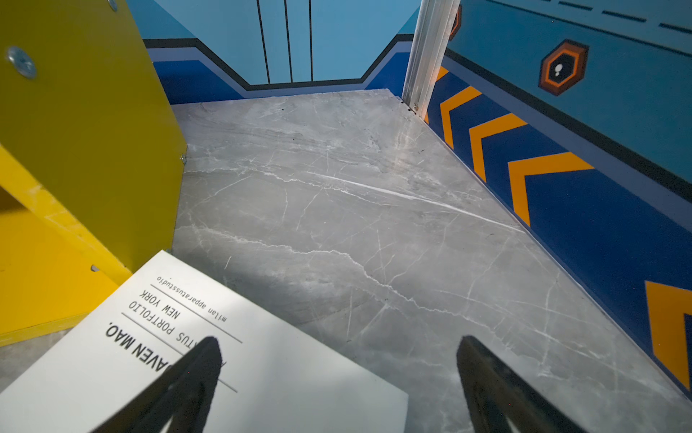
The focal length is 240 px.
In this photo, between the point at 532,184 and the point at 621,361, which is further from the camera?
the point at 532,184

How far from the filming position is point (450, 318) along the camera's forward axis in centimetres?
18.0

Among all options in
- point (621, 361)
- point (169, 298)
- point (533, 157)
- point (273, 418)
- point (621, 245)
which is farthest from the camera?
point (533, 157)

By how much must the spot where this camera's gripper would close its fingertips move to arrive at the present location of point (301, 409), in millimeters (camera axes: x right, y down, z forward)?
(-17, 44, 28)

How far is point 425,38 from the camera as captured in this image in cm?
40.3

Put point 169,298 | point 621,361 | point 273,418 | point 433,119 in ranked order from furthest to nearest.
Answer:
1. point 433,119
2. point 621,361
3. point 169,298
4. point 273,418

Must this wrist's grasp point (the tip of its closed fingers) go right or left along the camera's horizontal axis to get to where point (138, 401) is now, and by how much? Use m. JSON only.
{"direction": "left", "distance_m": 0.052}

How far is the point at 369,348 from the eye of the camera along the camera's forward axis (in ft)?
0.540

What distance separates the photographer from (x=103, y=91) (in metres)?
0.151

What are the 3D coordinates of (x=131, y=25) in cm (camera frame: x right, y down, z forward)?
(-17.7, -14.8, 20.8)

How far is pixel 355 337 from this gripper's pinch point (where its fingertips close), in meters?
0.082

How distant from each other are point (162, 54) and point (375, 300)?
0.417m

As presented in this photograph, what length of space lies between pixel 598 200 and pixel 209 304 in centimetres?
34.2

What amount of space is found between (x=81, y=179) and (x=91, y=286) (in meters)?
0.093

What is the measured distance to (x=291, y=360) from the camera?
135mm

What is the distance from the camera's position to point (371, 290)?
0.628ft

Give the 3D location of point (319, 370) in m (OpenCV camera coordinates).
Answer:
(-0.010, 0.082, 0.134)

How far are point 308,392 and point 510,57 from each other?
0.388 m

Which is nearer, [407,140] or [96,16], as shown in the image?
[96,16]

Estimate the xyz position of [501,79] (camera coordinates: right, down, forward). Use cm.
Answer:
(21.0, -15.7, 31.1)

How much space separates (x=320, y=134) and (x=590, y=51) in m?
0.284

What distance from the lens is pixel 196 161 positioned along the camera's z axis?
285mm

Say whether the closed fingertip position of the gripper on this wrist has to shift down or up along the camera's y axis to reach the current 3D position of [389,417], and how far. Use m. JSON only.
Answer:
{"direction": "down", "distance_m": 0.049}

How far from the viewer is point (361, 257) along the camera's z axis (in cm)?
21.1

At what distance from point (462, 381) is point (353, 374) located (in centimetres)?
6.3

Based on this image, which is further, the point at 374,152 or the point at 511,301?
the point at 374,152

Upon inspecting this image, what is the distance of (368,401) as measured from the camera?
12.8cm
